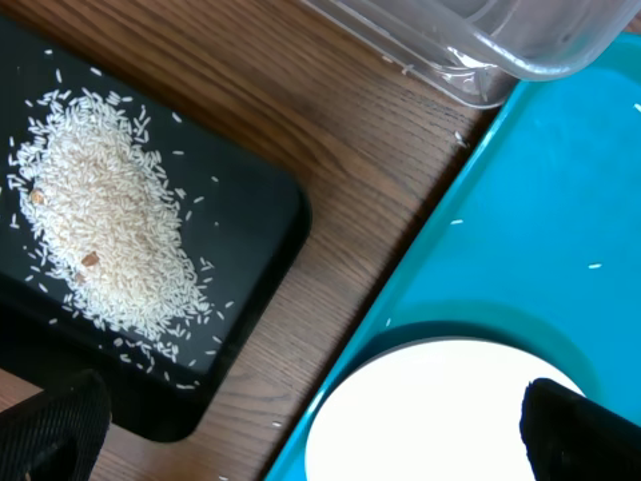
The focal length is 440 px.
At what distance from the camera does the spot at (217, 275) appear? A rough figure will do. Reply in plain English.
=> Along the camera's viewing axis, the spot at (217, 275) is 0.27 m out.
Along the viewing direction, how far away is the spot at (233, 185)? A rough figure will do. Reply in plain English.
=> From the look of it, the spot at (233, 185) is 0.26 m from the camera.
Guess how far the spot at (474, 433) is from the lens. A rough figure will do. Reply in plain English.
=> Measured from the camera, the spot at (474, 433) is 0.29 m away.
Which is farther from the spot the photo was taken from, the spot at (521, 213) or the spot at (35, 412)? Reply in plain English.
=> Of the spot at (521, 213) and the spot at (35, 412), the one farther from the camera is the spot at (521, 213).
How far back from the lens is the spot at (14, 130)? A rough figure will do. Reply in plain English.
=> The camera is separated from the spot at (14, 130) by 0.25 m.
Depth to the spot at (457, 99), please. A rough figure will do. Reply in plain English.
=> The spot at (457, 99) is at a depth of 0.24 m.
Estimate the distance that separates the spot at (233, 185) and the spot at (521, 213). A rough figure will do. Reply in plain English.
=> The segment joining the spot at (233, 185) and the spot at (521, 213) has a length of 0.17 m.
